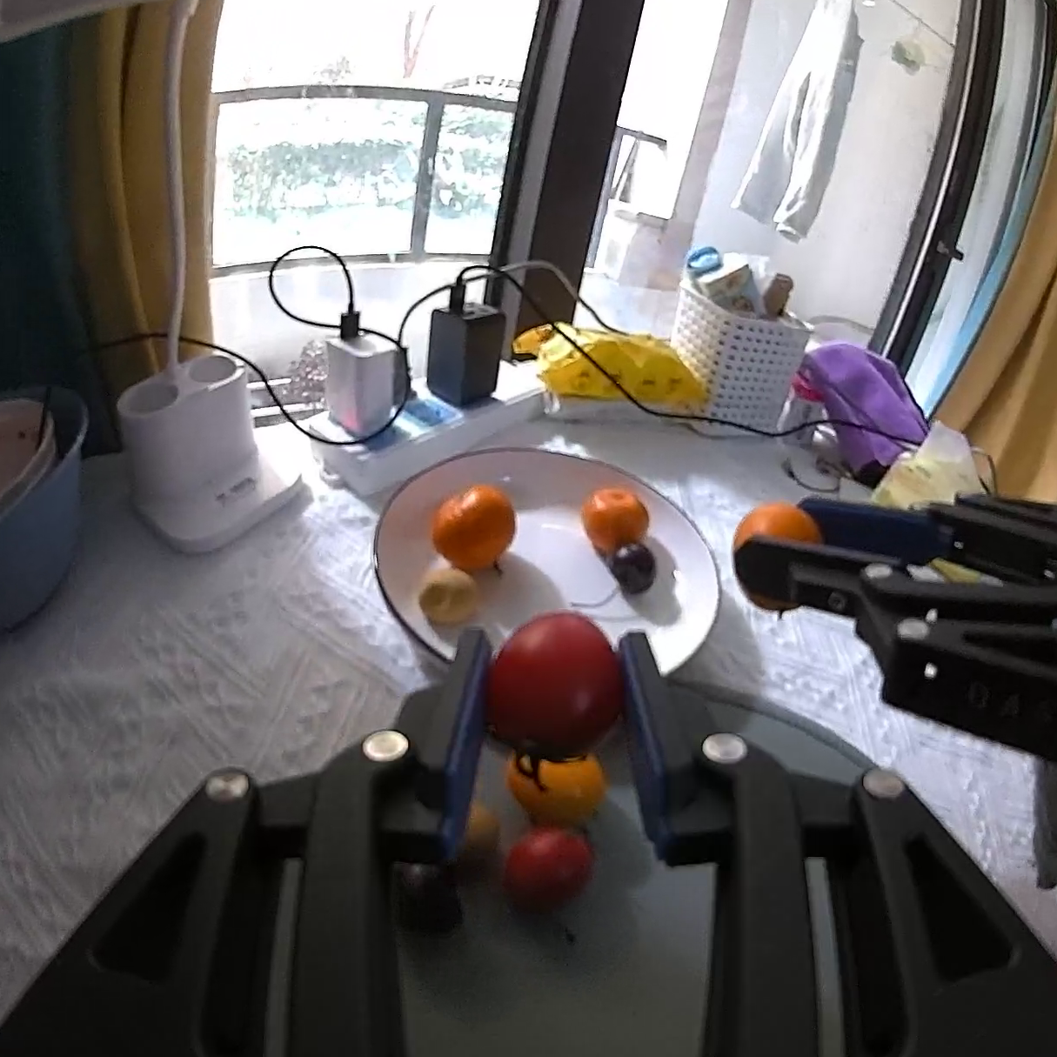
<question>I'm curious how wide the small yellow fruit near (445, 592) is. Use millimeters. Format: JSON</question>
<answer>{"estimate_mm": 28}</answer>
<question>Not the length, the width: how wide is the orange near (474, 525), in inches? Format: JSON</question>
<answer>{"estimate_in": 1.5}</answer>
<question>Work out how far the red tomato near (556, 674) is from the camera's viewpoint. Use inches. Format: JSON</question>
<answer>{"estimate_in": 4.1}</answer>
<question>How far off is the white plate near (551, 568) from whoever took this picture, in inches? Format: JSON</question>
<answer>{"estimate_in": 11.3}</answer>
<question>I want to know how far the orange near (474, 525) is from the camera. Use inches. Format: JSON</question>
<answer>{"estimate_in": 10.0}</answer>
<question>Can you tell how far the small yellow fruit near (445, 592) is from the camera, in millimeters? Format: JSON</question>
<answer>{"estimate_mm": 235}</answer>
